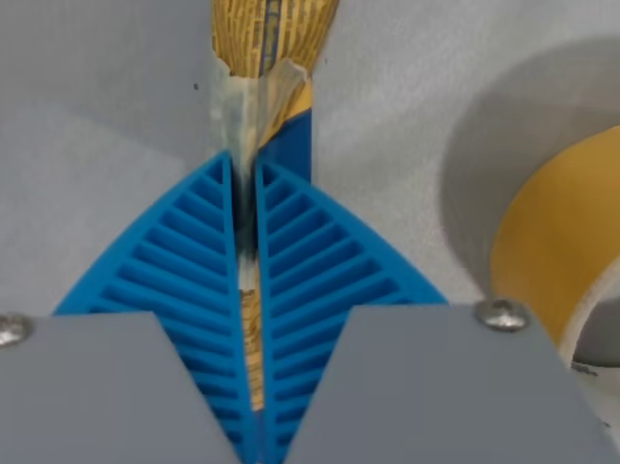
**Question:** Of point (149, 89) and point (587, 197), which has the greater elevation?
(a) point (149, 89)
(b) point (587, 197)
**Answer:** (b) point (587, 197)

